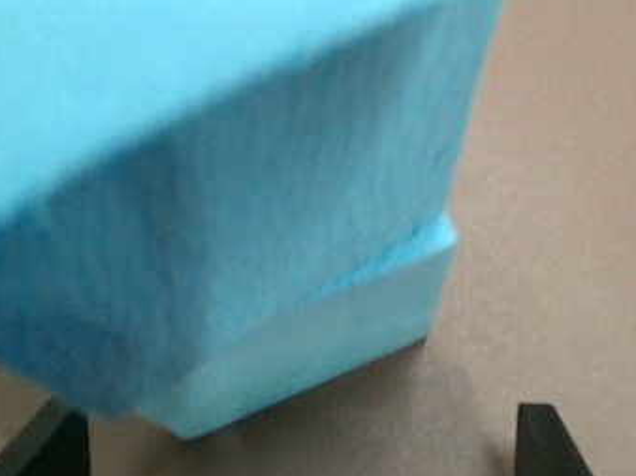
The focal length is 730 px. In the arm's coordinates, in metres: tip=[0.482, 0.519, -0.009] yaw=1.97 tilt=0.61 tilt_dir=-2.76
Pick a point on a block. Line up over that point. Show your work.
Block: at (123, 14)
Spot straight below the gripper: (308, 418)
Offset right in the image ≈ -0.010 m
Offset up in the image ≈ 0.016 m
Image right, in the arm's axes = (cos(yaw), sin(yaw)) = (cos(1.97), sin(1.97)) = (-0.389, 0.921)
Image up, in the arm's axes = (-sin(yaw), cos(yaw)) = (-0.921, -0.389)
Move = offset right × image right + offset up × image up = -0.010 × (-0.389, 0.921) + 0.016 × (-0.921, -0.389) = (-0.011, -0.015) m
New position = tip + move = (0.482, 0.519) + (-0.011, -0.015) = (0.471, 0.504) m
Distance to move = √((-0.011)² + (-0.015)²) = 0.019 m
Lined up before the move (within 0.02 m)? 0.019 < 0.02, so yes
